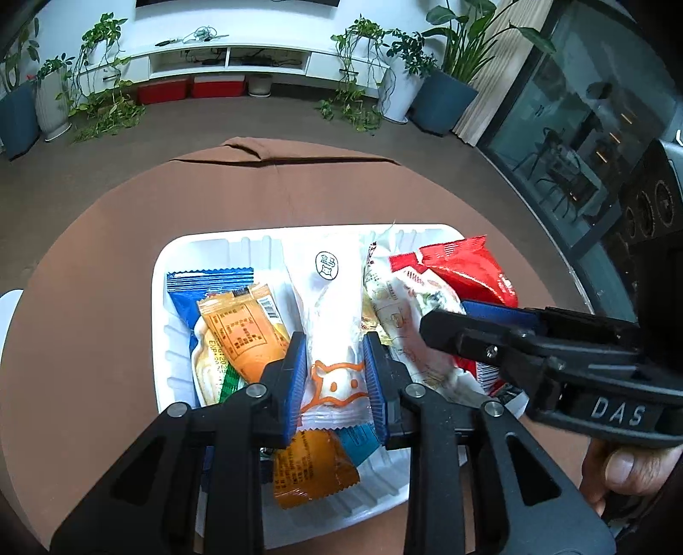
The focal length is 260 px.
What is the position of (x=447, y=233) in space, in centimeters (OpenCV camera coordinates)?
(10.9, -3.9, 23.7)

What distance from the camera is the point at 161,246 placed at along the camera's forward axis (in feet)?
0.653

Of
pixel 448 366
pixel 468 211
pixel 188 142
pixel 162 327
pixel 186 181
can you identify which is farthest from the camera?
pixel 188 142

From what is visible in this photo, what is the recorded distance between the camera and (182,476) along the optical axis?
44 mm

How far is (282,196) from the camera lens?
0.889ft

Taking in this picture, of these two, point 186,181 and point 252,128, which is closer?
point 186,181

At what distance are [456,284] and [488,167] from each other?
2252 mm

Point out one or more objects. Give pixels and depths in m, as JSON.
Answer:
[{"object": "white ribbed tray", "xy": [159, 274], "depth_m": 0.162}]

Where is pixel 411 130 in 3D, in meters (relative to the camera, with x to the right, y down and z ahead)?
(0.552, -1.026, 1.635)

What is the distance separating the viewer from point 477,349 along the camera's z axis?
9.9 centimetres

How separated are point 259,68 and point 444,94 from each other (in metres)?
1.219

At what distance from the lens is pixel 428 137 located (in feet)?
5.480

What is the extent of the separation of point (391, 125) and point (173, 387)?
1881 mm

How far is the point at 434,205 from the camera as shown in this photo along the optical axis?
345mm

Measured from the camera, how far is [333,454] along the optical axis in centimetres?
10.4

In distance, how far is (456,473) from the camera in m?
0.044

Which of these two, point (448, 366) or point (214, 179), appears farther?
point (214, 179)

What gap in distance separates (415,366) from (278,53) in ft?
5.890
